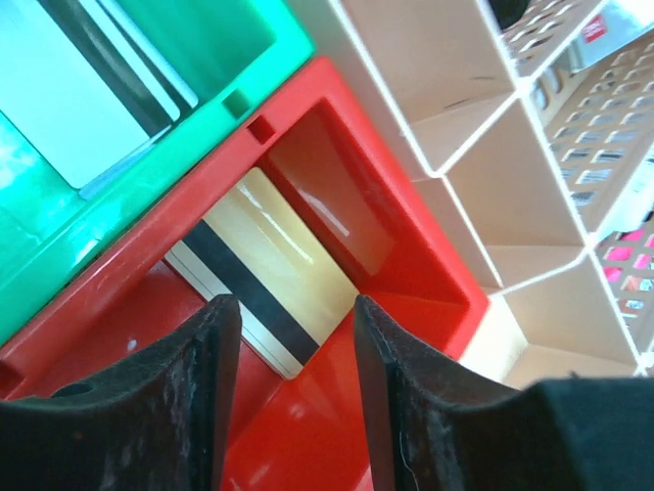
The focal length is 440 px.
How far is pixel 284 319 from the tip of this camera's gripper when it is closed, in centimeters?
6.3

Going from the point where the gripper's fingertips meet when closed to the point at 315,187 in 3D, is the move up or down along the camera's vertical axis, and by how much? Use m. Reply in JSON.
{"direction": "up", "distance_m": 0.044}

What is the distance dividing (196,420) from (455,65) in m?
0.170

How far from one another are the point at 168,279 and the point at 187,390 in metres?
0.108

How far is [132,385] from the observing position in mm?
74

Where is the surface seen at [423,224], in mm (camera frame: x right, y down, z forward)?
(35, -8, 165)

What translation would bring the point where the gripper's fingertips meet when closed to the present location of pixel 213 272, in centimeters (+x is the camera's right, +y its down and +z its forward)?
(-3.9, -0.8, 4.2)

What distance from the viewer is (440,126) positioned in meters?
0.193

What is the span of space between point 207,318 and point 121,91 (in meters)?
0.112

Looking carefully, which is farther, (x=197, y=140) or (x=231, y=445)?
(x=231, y=445)

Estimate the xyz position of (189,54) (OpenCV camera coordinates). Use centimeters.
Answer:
(-5.4, -7.4, 17.0)

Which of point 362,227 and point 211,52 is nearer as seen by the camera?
point 211,52

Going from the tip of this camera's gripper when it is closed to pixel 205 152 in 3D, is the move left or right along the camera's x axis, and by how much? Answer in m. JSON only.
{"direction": "left", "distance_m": 0.023}

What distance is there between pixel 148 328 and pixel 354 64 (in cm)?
13.2

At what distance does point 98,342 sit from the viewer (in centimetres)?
17.4

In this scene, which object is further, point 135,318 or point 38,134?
point 135,318

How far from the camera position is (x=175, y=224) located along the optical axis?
11.5 cm

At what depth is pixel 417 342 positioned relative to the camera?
10.0 cm

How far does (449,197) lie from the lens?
191 mm

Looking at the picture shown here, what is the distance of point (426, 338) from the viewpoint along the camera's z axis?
0.181 m

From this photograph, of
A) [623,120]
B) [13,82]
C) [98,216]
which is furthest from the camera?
[623,120]

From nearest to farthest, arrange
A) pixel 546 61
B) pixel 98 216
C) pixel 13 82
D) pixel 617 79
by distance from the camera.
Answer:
pixel 98 216 < pixel 13 82 < pixel 546 61 < pixel 617 79

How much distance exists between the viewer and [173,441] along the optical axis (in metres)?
0.079

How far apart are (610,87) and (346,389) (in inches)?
11.69

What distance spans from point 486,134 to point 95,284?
169 millimetres

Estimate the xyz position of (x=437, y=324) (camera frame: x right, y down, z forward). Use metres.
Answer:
(0.045, 0.032, 0.183)

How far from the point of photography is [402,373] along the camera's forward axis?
81mm
